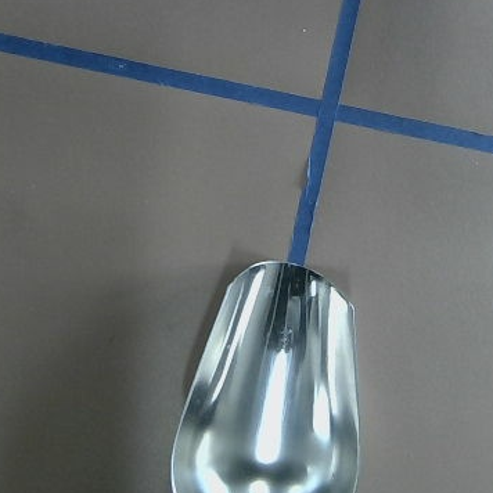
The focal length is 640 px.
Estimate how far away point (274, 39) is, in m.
0.362
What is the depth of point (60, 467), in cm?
36.1
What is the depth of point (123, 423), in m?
0.363
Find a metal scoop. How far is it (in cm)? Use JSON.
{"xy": [267, 432], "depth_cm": 34.0}
